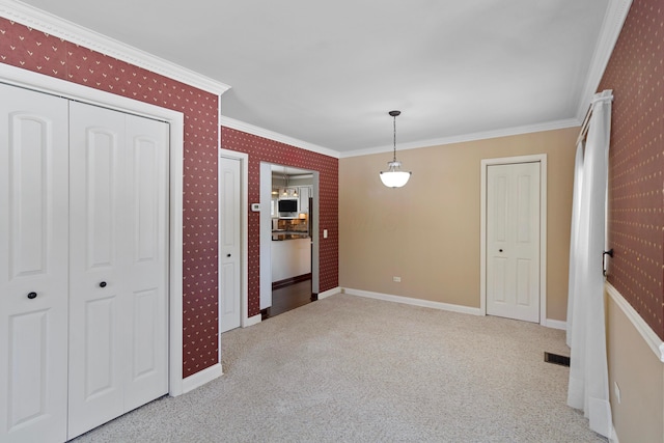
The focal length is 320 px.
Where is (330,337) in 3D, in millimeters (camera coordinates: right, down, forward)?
(-18, 1363, 3734)

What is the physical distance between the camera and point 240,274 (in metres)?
4.07

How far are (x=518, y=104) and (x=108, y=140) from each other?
3.69 m

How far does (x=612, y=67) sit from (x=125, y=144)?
10.8ft

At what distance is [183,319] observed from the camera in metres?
2.56

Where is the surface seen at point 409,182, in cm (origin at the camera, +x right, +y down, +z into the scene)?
(125, -64, 515)

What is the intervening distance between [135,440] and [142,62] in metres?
2.56

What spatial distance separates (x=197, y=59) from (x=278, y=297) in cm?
408

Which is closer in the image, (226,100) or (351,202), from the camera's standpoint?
(226,100)

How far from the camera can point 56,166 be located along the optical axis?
1.93m

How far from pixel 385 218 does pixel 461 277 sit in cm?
150

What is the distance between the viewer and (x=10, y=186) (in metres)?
1.77

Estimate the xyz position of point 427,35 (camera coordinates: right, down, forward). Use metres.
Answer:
(0.62, -1.19, 2.04)

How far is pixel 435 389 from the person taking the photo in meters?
2.62

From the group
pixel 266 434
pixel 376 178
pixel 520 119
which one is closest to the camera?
pixel 266 434

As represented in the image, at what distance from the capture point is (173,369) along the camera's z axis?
2.50m

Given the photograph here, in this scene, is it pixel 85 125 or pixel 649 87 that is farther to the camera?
pixel 85 125

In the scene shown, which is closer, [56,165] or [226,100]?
[56,165]

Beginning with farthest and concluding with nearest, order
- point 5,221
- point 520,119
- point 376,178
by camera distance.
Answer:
point 376,178, point 520,119, point 5,221

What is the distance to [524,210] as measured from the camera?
13.9 ft

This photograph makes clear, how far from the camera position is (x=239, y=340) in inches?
143

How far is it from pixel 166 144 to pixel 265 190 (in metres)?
1.99

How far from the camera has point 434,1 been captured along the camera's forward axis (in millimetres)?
1720
